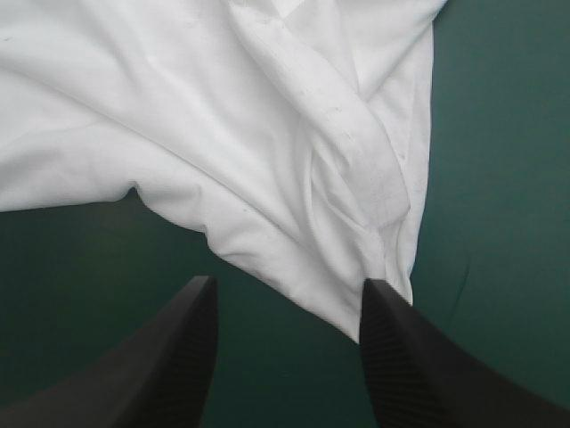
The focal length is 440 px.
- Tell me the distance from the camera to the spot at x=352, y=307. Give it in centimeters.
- 25.6 centimeters.
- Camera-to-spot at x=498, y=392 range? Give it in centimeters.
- 6.9 centimeters.
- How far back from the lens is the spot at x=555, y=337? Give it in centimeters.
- 25.6 centimeters.
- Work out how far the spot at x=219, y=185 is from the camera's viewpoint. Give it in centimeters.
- 27.3 centimeters.
